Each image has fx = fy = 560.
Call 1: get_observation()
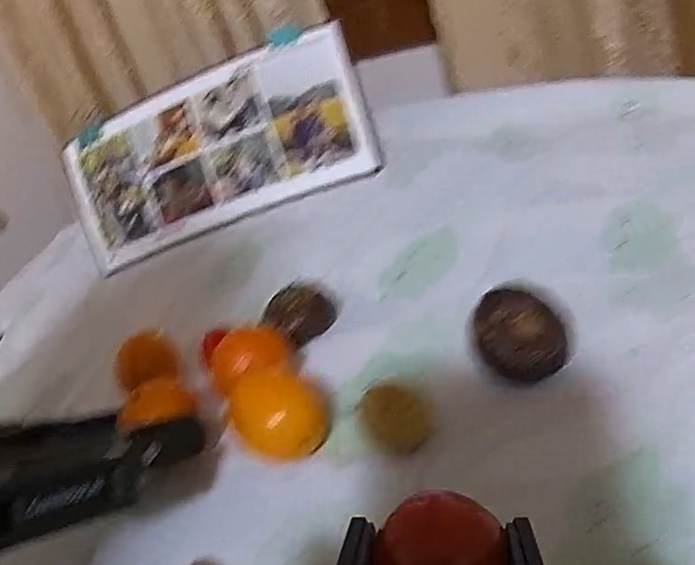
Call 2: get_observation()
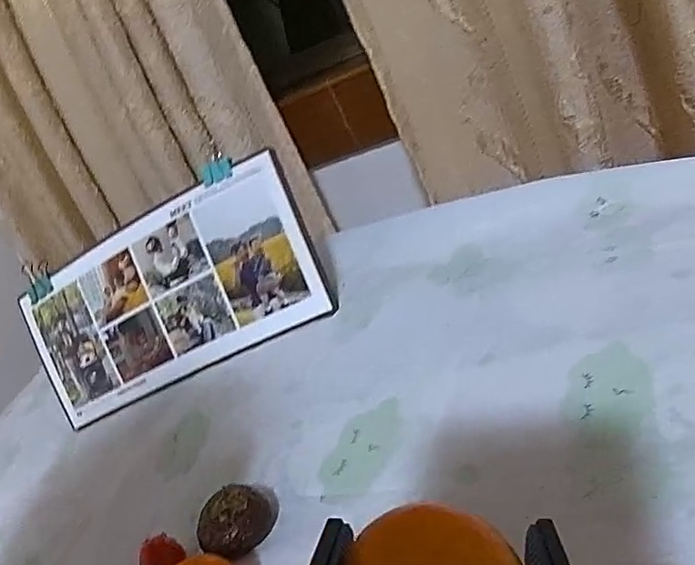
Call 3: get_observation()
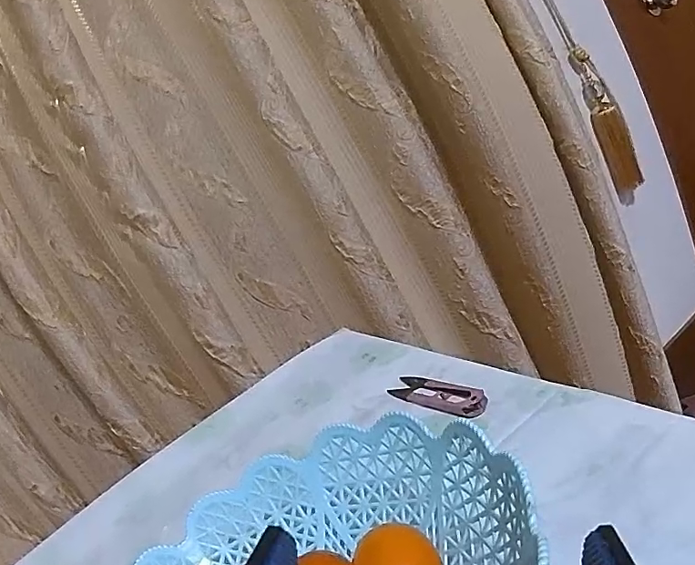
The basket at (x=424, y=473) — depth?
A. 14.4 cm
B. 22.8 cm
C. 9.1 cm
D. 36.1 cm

B.

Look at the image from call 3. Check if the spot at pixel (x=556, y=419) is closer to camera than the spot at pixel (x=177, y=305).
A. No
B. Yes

B.

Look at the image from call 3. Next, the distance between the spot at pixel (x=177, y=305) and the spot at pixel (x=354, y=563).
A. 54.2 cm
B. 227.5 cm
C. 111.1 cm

A.

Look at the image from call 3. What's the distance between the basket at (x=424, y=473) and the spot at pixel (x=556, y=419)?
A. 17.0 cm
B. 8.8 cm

B.

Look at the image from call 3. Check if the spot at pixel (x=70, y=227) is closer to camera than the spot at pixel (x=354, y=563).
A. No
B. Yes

A.

